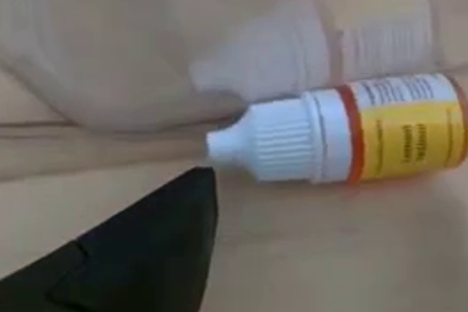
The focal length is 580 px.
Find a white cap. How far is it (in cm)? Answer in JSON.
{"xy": [268, 144], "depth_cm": 10.0}
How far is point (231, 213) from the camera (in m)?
0.112
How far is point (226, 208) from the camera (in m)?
0.112
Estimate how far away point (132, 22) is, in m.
0.120
